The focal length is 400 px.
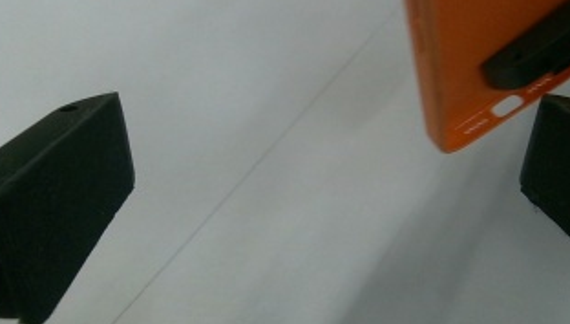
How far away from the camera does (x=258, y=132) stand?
249 mm

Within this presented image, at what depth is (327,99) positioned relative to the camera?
26.3 centimetres

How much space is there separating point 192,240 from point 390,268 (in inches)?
4.36

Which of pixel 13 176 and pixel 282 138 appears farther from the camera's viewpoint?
pixel 282 138

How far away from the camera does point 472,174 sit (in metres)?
0.25

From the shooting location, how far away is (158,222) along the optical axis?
22.3 cm

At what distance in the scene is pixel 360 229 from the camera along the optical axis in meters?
0.23

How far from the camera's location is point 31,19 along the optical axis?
26.8cm

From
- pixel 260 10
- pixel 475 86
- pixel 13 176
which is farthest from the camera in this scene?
pixel 260 10

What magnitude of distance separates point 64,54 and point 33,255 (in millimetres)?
240

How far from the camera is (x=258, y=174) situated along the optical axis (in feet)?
0.78

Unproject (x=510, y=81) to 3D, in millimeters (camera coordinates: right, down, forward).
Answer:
(80, -28, 135)

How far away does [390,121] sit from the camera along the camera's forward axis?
0.26 metres

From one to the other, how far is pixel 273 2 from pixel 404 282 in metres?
0.21

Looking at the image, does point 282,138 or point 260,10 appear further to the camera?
point 260,10

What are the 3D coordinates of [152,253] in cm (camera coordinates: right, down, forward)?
(-7.0, 4.8, 21.6)

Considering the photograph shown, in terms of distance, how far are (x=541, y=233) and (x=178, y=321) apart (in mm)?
218

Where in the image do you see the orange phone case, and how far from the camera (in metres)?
[516,13], 0.123 metres
